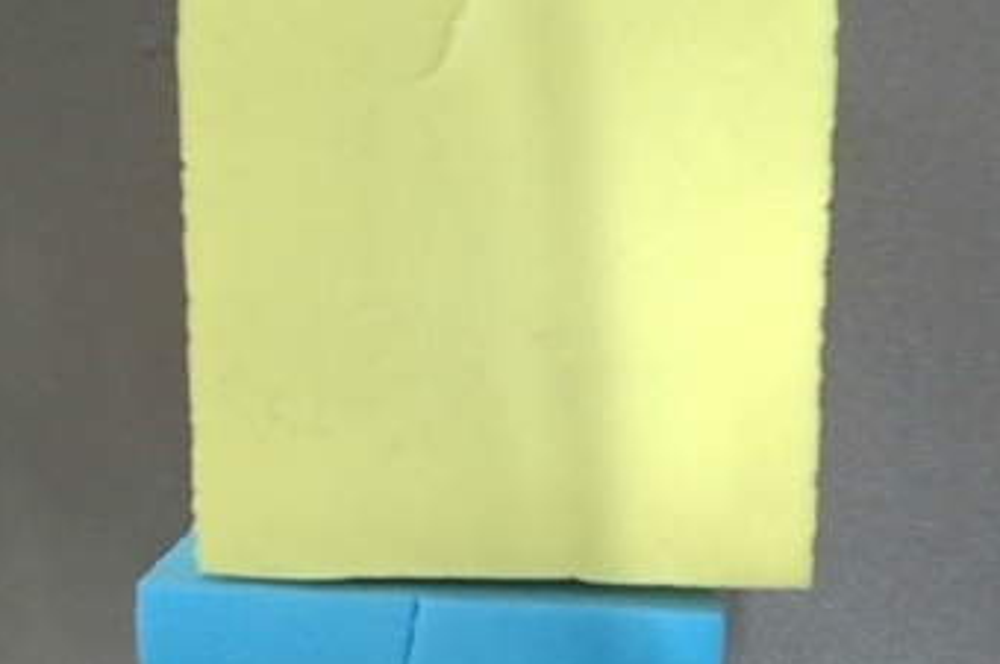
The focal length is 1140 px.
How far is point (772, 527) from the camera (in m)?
0.109
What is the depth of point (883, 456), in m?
0.169
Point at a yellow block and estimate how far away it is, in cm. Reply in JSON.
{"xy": [504, 213], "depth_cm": 10.6}
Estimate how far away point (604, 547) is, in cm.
11.0
